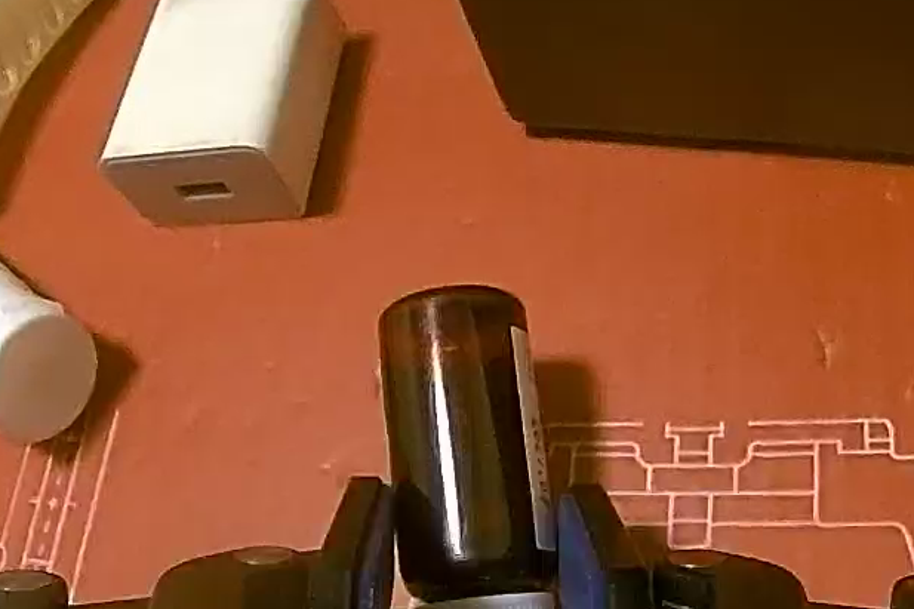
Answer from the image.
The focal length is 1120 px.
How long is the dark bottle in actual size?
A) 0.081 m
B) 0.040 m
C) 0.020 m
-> B
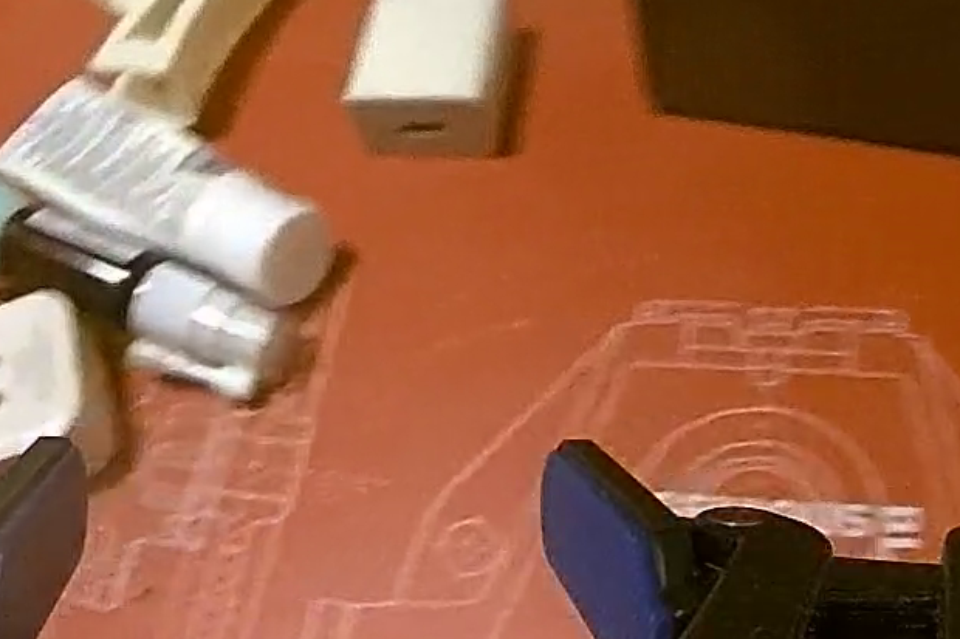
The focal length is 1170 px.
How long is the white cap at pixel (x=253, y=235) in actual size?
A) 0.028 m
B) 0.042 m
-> B
